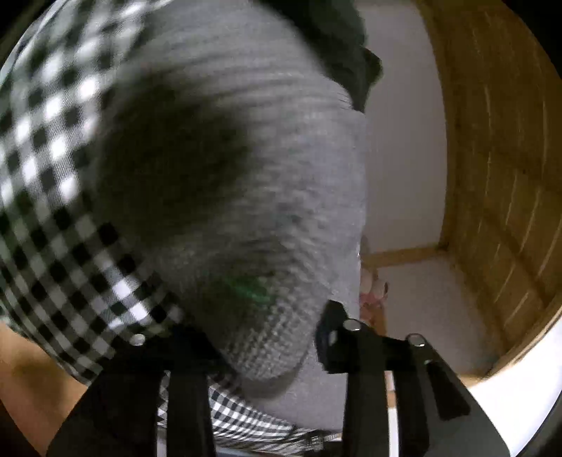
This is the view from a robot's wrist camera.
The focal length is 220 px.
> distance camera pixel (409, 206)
138 cm
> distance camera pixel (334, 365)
7 cm
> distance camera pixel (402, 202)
137 cm
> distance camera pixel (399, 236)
154 cm
